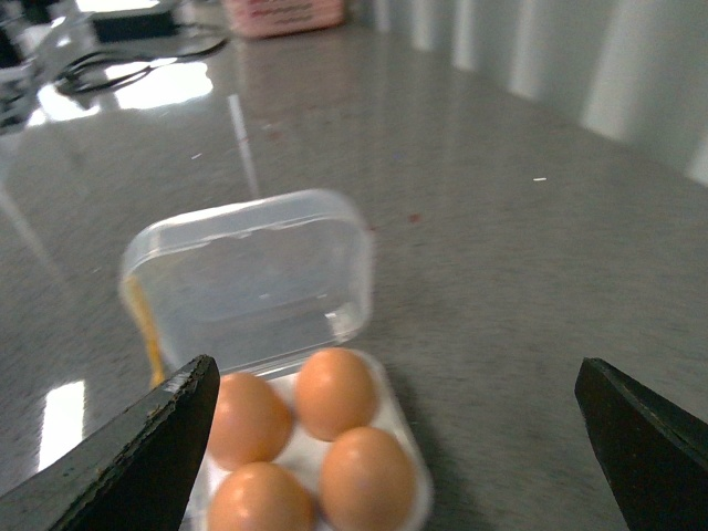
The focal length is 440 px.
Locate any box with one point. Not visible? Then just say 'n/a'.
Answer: (404,440)
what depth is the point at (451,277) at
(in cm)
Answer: 33.5 centimeters
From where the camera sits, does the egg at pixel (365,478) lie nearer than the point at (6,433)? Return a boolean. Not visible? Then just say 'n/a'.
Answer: True
